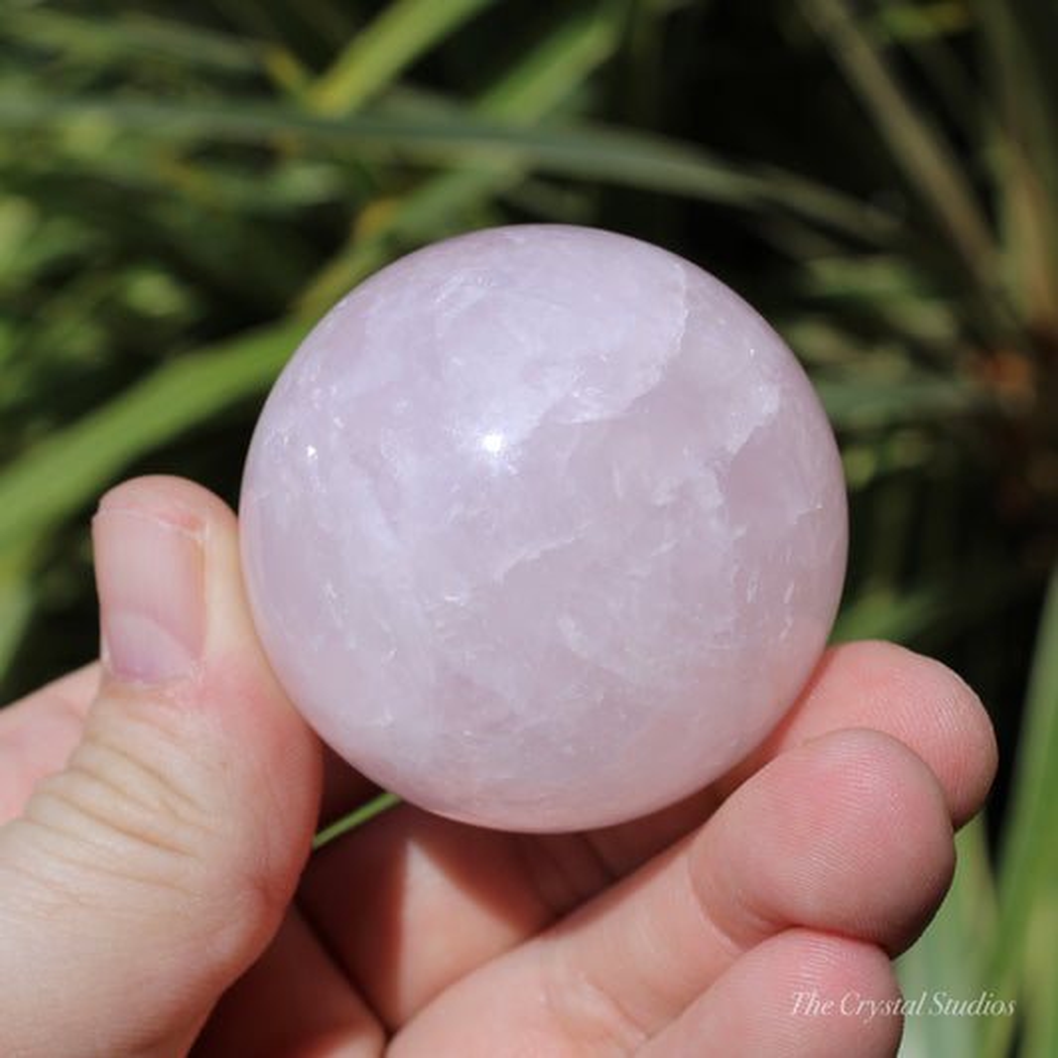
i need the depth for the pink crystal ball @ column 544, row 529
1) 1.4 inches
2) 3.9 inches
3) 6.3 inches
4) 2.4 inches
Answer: 3
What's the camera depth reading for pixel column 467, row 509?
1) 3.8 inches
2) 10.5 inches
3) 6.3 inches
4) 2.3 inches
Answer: 3
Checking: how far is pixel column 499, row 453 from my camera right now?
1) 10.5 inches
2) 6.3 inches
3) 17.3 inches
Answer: 2
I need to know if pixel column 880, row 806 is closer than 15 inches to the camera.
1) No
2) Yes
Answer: 2
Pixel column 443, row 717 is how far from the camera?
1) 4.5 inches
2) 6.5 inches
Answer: 2
